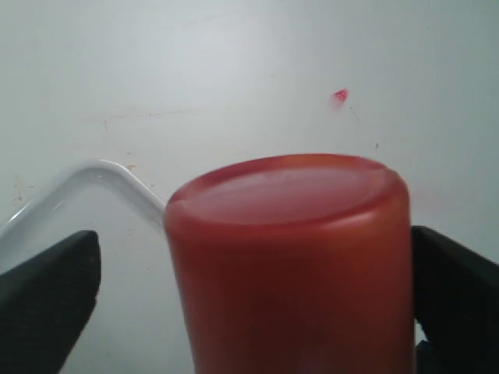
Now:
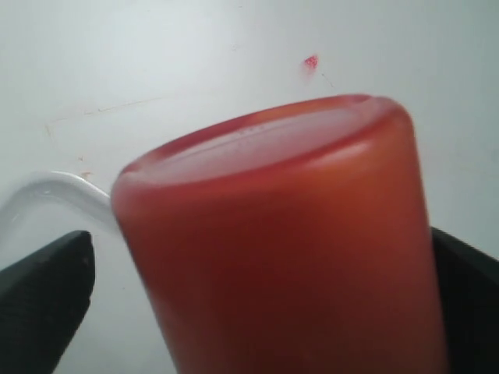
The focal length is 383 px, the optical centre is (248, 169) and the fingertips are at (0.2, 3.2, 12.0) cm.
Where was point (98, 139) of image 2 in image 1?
[145, 139]
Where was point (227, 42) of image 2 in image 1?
[267, 69]
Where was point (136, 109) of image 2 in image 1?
[180, 118]
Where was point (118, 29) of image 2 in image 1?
[175, 46]
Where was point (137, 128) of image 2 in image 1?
[180, 135]
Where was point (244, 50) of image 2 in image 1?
[281, 77]
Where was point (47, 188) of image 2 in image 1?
[99, 173]
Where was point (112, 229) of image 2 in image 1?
[147, 217]
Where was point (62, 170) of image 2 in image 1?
[112, 160]
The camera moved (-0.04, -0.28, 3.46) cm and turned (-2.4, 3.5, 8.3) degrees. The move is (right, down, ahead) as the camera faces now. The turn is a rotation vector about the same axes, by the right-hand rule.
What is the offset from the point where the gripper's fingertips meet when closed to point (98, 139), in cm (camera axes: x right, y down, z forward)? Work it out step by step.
Same point in image 1: (145, 139)
Lens distortion: small
With the camera's turn undone = (145, 139) rotated by (2.4, -3.5, -8.3) degrees = (115, 139)
Shift in x = 115 - 98 = 17 px
Pixels from centre = 115 - 248 = -133 px
Depth = (focal length * move right - pixels from centre * move ahead) / shift = (383 * (-0.04) - (-133) * 3.46) / 17 = (-15.32 - (-460.18)) / 17 = 444.86 / 17 = 26.2 cm
Right of the camera ≈ -10.1 cm
Down from the camera ≈ -2.0 cm
From the fingertips = (right, down, depth) - fingertips = (-10.1, -2.0, 26.2) - (0.2, 3.2, 12.0) = (-10.3, -5.2, 14.2) cm
Between the fingers? no
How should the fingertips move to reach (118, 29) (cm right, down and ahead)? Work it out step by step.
Same point in image 1: (175, 46)
Lens distortion: small, but the shift is too small to rely on once the turn is undone
Depth ≈ 28.4 cm
Right of the camera ≈ -9.5 cm
Down from the camera ≈ -10.3 cm
From the fingertips = (right, down, depth) - fingertips = (-9.5, -10.3, 28.4) - (0.2, 3.2, 12.0) = (-9.7, -13.5, 16.4) cm
Between the fingers? no
